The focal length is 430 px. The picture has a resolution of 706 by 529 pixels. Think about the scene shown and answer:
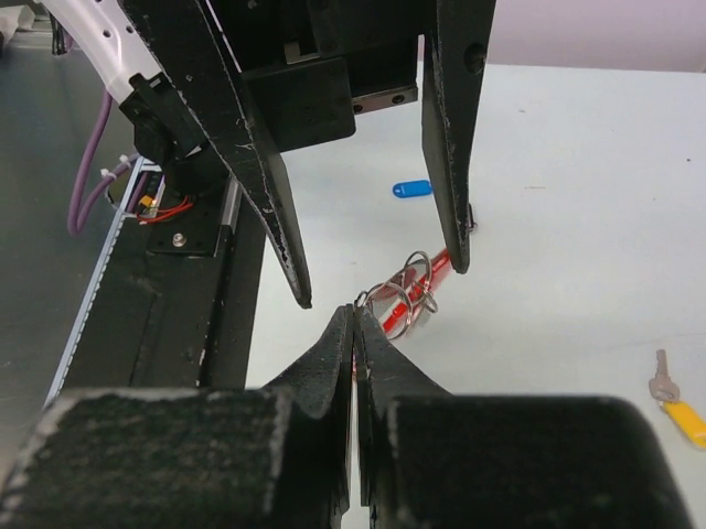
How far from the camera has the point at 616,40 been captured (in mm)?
657

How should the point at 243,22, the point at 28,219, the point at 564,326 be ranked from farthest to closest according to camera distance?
the point at 28,219 > the point at 564,326 > the point at 243,22

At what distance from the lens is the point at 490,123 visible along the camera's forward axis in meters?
0.574

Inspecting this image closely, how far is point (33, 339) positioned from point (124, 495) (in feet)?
1.551

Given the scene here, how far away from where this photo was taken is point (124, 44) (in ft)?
1.157

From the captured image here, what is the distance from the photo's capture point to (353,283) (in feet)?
1.452

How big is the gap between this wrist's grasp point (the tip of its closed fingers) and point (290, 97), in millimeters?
95

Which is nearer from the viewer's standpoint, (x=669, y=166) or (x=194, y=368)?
(x=194, y=368)

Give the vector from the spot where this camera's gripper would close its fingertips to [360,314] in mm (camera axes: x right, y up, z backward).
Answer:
(2, 2, 14)

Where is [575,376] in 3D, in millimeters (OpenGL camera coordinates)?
(203, -102, -399)

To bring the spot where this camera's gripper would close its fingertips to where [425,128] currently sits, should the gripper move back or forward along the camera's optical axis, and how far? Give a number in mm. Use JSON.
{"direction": "forward", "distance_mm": 36}

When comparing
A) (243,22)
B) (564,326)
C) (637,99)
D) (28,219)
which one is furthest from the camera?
(637,99)

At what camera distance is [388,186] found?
0.512 metres

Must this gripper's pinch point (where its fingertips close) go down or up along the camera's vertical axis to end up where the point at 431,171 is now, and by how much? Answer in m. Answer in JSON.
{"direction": "up", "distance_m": 0.059}

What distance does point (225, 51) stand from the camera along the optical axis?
0.449 ft

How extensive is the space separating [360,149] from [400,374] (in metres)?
0.485

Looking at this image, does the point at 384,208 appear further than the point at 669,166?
No

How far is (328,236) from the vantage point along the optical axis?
1.548ft

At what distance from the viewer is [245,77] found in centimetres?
16.4

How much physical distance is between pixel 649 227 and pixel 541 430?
564 mm

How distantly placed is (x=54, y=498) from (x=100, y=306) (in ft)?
1.473

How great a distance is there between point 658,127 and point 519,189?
0.810 feet

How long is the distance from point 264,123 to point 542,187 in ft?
1.415

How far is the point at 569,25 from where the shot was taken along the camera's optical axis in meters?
0.639

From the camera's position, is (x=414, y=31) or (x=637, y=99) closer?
(x=414, y=31)

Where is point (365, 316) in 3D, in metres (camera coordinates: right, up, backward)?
(0.002, -0.015, -0.132)

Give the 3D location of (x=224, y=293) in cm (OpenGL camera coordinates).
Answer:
(-13.5, -2.7, -43.8)
